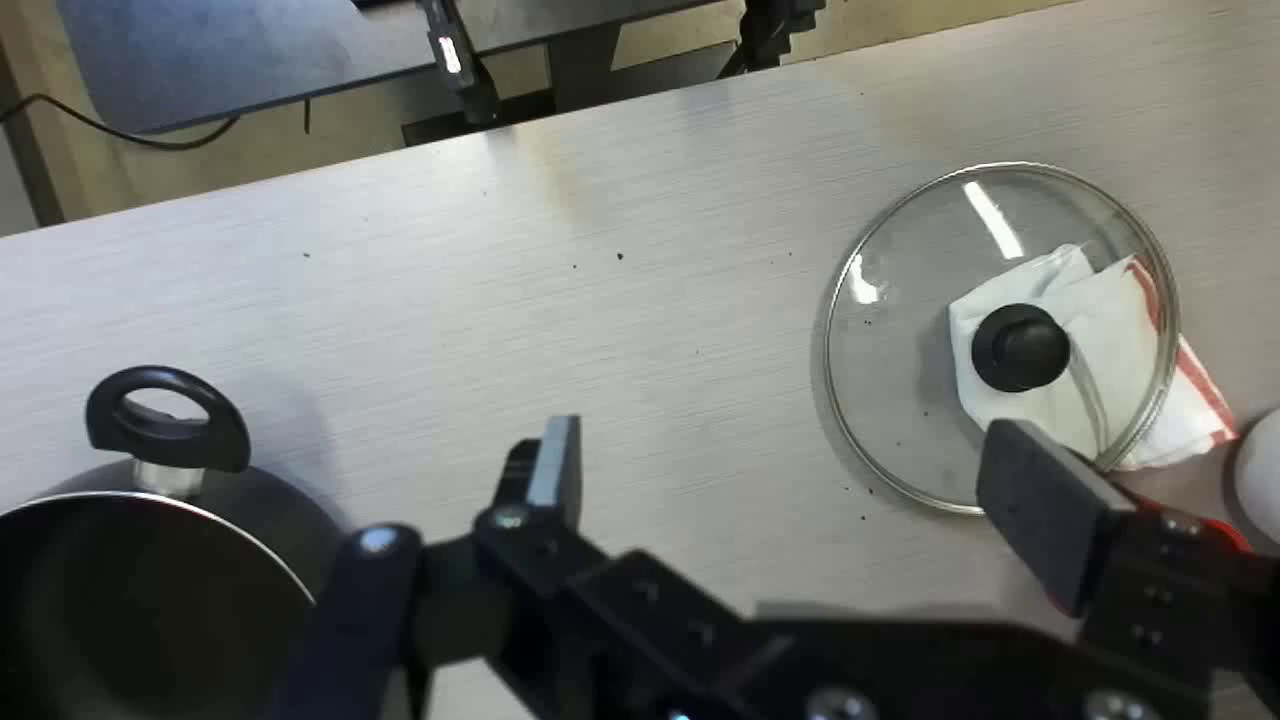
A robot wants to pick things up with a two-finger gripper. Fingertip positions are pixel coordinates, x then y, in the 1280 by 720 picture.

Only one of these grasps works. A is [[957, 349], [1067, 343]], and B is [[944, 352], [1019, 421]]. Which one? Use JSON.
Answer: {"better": "A", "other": "slips"}

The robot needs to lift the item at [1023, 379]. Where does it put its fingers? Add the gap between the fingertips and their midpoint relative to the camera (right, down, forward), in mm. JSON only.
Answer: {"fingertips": [[994, 403], [1028, 290]], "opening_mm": 82, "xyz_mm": [259, -11, 516]}

